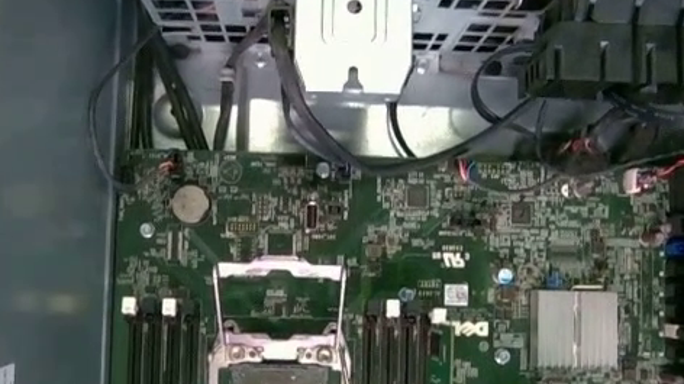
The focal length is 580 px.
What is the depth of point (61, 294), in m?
0.248
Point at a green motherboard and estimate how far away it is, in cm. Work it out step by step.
Pixel: (463, 277)
Edges: (112, 345), (662, 345)
Span in the image = 662 − 112 = 550 px
Actual span ≈ 30.0 cm
Depth = focal length × actual span ÷ span in the image = 580 × 30.0 ÷ 550 = 31.6 cm
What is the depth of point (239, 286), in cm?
30.9
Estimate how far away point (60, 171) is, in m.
0.242
